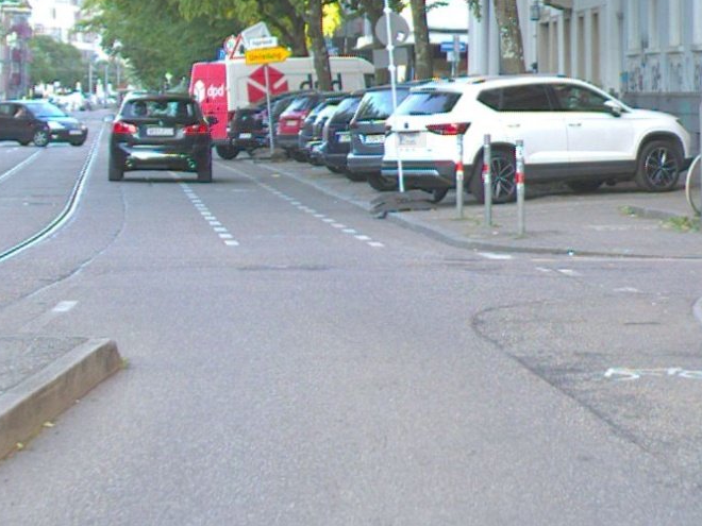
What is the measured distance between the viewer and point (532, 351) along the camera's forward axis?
21110mm

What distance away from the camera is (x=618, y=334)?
73.0ft

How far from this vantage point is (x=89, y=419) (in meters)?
16.5

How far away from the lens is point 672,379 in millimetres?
18971

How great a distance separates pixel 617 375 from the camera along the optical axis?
64.0 feet

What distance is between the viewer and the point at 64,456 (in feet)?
49.0

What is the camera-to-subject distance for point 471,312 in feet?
79.6

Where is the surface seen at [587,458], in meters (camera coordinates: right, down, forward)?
(0.98, 0.81, 15.16)

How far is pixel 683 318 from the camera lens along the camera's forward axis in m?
23.9

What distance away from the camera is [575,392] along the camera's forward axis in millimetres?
18319
